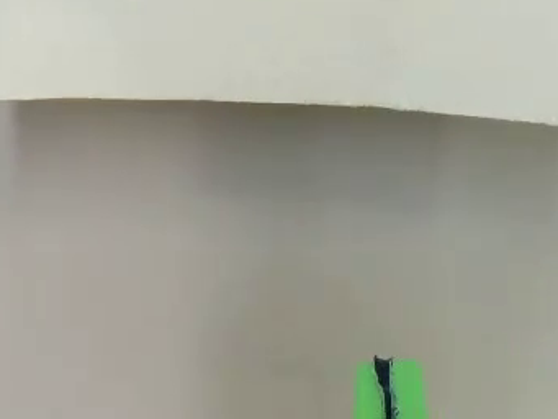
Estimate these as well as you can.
[request] Could you tell me how far apart the surface at (375, 126) and the surface at (120, 54) really are? A rough figure will do. Spell it out.
[reply] seventeen centimetres
[request] Which of the surface at (120, 54) and the surface at (221, 141) is the camera farther from?
[reply] the surface at (221, 141)
[request] Depth to the surface at (17, 72), please. A rough figure will do. Spell it out.
[reply] twenty-four centimetres
[request] Can you tell how far the surface at (143, 414) is from the camera? A rough figure will do. Spell it out.
[reply] thirty-eight centimetres
